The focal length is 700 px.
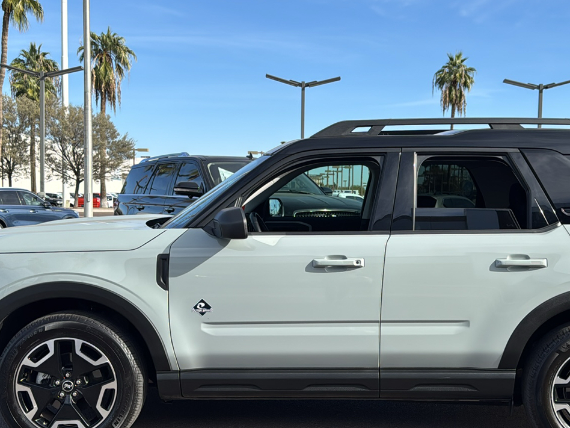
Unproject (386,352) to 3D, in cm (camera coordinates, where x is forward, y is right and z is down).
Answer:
(377, 56, 76)

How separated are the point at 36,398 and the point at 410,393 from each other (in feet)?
6.76

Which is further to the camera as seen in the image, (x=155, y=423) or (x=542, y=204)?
(x=155, y=423)

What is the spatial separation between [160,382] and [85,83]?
20872 millimetres

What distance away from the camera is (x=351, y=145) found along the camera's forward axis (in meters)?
4.01

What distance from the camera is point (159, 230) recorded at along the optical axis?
404cm

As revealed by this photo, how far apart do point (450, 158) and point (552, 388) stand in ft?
4.60

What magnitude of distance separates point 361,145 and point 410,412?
191 cm

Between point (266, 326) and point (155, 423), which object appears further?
point (155, 423)

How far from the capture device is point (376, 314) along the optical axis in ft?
12.3

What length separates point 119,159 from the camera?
56.7m

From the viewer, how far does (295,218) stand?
4.30 metres

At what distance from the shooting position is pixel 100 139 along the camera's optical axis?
179 ft

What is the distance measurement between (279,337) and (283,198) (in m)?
0.93

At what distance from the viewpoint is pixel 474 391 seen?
12.3 ft

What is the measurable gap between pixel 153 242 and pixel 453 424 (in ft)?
7.29

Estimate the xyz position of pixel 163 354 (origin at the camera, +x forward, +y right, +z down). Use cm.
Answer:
(389, -66, 77)

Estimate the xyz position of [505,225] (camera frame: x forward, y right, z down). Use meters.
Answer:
(3.85, 1.24, 0.06)

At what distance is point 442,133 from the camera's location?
4.01 meters

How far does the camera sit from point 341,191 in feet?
14.3
